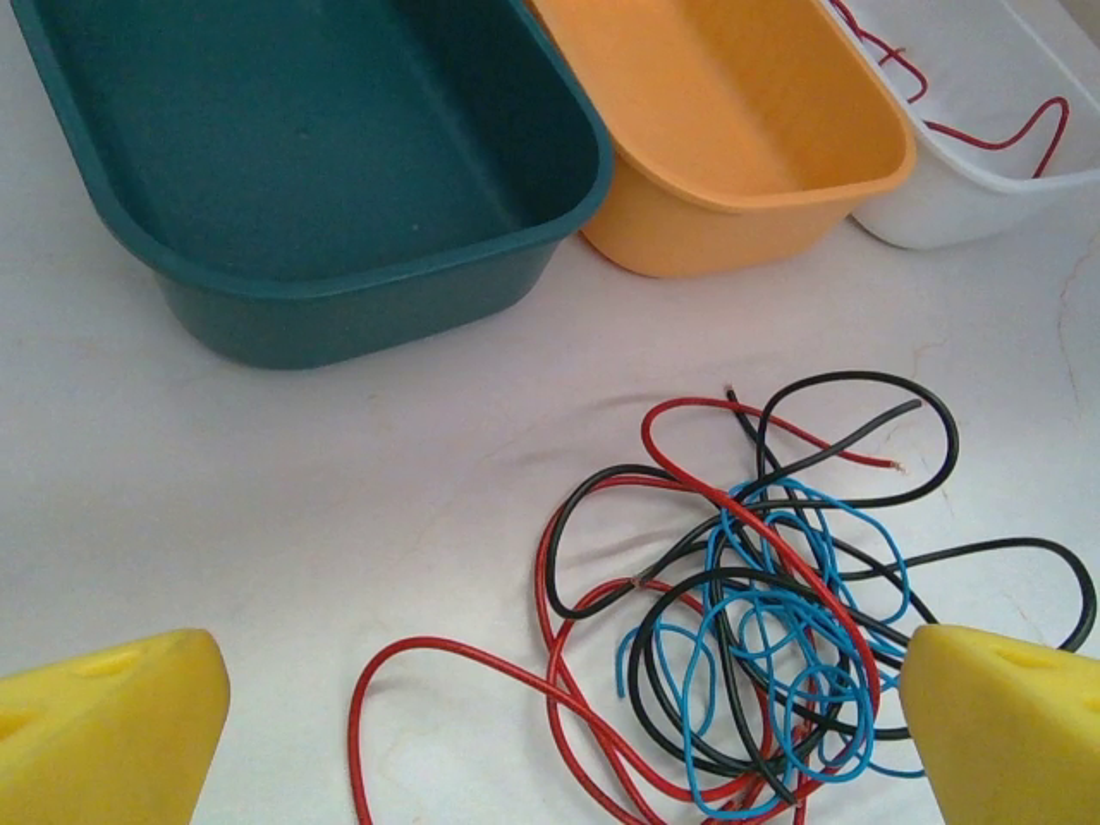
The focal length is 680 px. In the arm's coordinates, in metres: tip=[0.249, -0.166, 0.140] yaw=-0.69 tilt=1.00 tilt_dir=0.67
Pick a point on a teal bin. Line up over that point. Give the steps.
Teal bin: at (341, 179)
Going straight down, the gripper lands at: (429, 734)
Error right in the picture ≈ -0.056 m
Error up in the picture ≈ 0.204 m
Picture right, in the arm's axes = (cos(yaw), sin(yaw)) = (cos(-0.69), sin(-0.69)) = (0.771, -0.637)
Picture up, in the arm's axes = (-sin(yaw), cos(yaw)) = (0.637, 0.771)
Move = error right × picture right + error up × picture up = -0.056 × (0.771, -0.637) + 0.204 × (0.637, 0.771) = (0.087, 0.193) m
Goal = tip + move = (0.249, -0.166) + (0.087, 0.193) = (0.336, 0.027) m
Length of the move = √(0.087² + 0.193²) = 0.212 m
Lined up before moving (within 0.02 m)? 0.212 ≥ 0.02, so no
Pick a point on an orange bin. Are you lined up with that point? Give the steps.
Orange bin: at (753, 128)
Going straight down, the gripper lands at: (429, 734)
Error right in the picture ≈ 0.150 m
Error up in the picture ≈ 0.304 m
Picture right, in the arm's axes = (cos(yaw), sin(yaw)) = (cos(-0.69), sin(-0.69)) = (0.771, -0.637)
Picture up, in the arm's axes = (-sin(yaw), cos(yaw)) = (0.637, 0.771)
Move = error right × picture right + error up × picture up = 0.150 × (0.771, -0.637) + 0.304 × (0.637, 0.771) = (0.309, 0.139) m
Goal = tip + move = (0.249, -0.166) + (0.309, 0.139) = (0.558, -0.027) m
Length of the move = √(0.309² + 0.139²) = 0.339 m
Lined up (within 0.02 m)? 0.339 ≥ 0.02, so no
